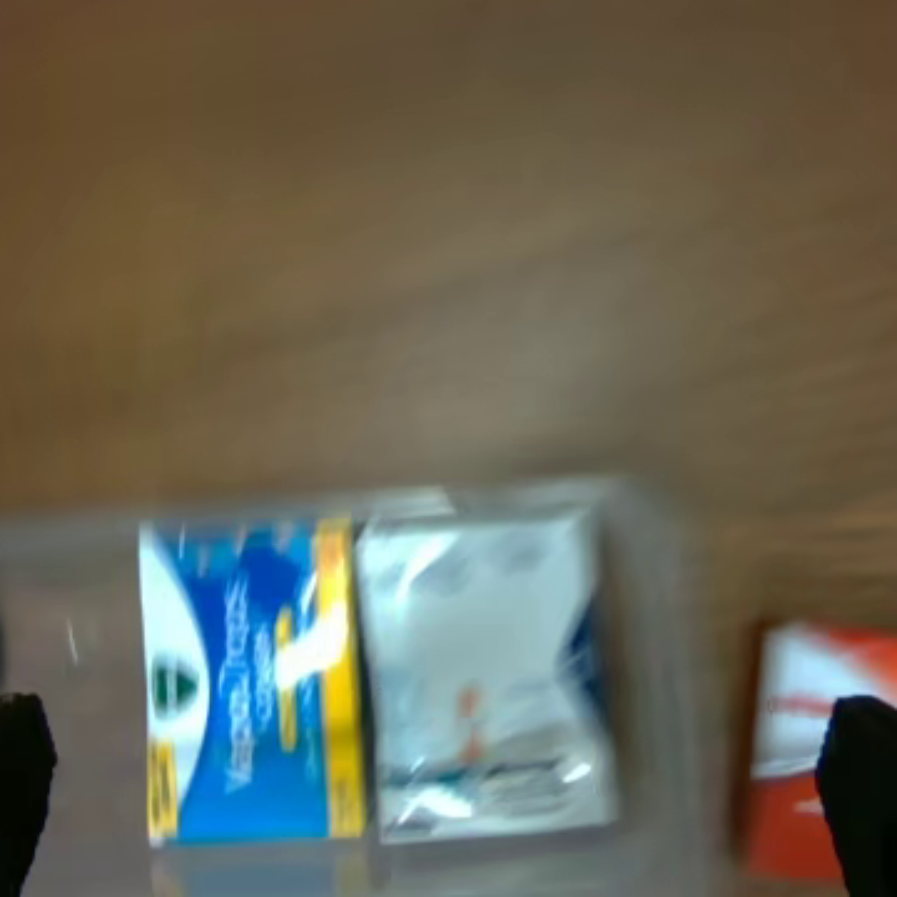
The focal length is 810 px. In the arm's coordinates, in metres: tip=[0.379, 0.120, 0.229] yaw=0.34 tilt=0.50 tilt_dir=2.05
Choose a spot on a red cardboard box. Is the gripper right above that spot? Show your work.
Red cardboard box: pixel (821, 664)
Going straight down, the gripper lands at: (467, 579)
Gap right in the picture ≈ 0.123 m
Gap up in the picture ≈ -0.030 m
Picture right, in the arm's axes = (cos(yaw), sin(yaw)) = (cos(0.34), sin(0.34)) = (0.943, 0.333)
Picture up, in the arm's axes = (-sin(yaw), cos(yaw)) = (-0.333, 0.943)
Move = gap right × picture right + gap up × picture up = 0.123 × (0.943, 0.333) + (-0.030) × (-0.333, 0.943) = (0.126, 0.013) m
New position = tip + move = (0.379, 0.120) + (0.126, 0.013) = (0.505, 0.133) m
Length of the move = √(0.126² + 0.013²) = 0.127 m
Lined up (within 0.02 m)? 0.127 ≥ 0.02, so no
